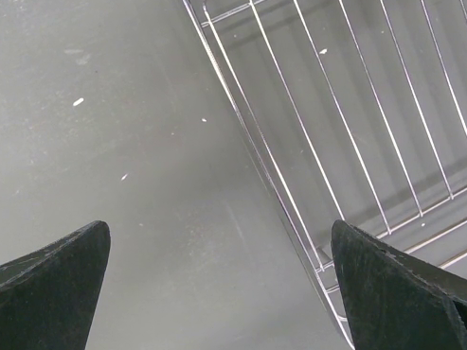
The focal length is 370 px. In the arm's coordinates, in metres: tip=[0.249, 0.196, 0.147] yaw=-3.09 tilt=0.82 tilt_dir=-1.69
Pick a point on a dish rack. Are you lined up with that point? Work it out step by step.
Dish rack: at (375, 75)
Going straight down, the gripper lands at: (190, 194)
Gap right in the image ≈ 0.145 m
Gap up in the image ≈ 0.095 m
Image right, in the arm's axes = (cos(yaw), sin(yaw)) = (cos(-3.09), sin(-3.09)) = (-0.999, -0.052)
Image up, in the arm's axes = (-sin(yaw), cos(yaw)) = (0.052, -0.999)
Move = gap right × image right + gap up × image up = 0.145 × (-0.999, -0.052) + 0.095 × (0.052, -0.999) = (-0.140, -0.102) m
Goal = tip + move = (0.249, 0.196) + (-0.140, -0.102) = (0.109, 0.094) m
Distance to move = √((-0.140)² + (-0.102)²) = 0.173 m
Lined up (within 0.02 m)? 0.173 ≥ 0.02, so no
